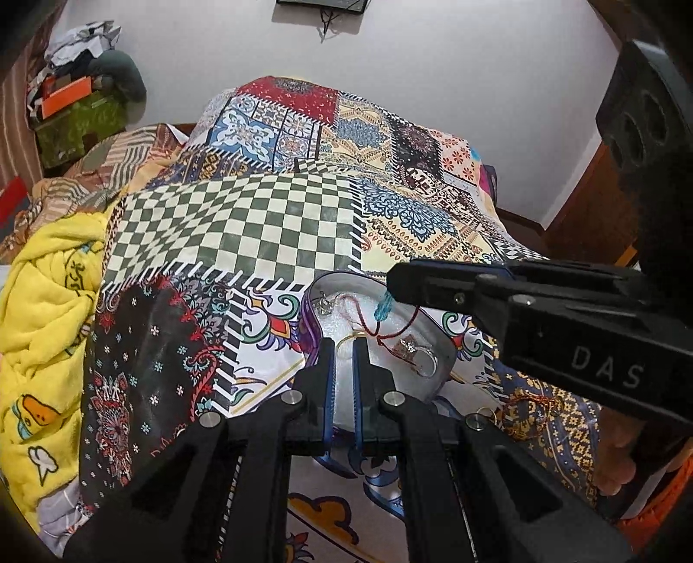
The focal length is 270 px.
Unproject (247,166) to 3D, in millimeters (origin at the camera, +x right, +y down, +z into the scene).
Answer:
(-162, -183, 380)

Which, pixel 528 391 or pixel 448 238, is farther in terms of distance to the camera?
pixel 448 238

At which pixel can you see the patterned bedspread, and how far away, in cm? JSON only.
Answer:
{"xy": [269, 234], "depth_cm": 19.7}

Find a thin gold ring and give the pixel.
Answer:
(347,342)

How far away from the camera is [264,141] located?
433mm

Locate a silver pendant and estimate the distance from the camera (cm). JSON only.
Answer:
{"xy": [324, 305], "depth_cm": 16.1}

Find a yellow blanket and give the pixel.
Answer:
(48,312)

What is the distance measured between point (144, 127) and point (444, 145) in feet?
3.139

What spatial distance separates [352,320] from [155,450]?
0.153 meters

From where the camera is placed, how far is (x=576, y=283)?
3.52 inches

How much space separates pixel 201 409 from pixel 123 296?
0.391ft

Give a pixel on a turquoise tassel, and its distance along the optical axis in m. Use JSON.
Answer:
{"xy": [383, 310], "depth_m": 0.167}

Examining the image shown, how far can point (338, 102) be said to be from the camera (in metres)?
0.575

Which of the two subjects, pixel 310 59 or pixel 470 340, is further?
pixel 310 59

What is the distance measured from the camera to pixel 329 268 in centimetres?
20.6

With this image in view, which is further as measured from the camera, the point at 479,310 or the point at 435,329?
the point at 435,329

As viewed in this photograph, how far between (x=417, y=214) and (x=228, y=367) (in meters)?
0.216

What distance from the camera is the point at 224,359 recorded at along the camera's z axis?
0.141 metres

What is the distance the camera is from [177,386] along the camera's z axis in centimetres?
12.7

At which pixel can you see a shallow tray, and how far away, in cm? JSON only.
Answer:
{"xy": [441, 347], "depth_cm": 15.4}

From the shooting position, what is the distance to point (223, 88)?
39.28 inches

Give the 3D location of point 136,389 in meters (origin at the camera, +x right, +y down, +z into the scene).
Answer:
(-0.135, 0.071, 0.119)

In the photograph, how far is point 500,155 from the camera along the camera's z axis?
54.76 inches
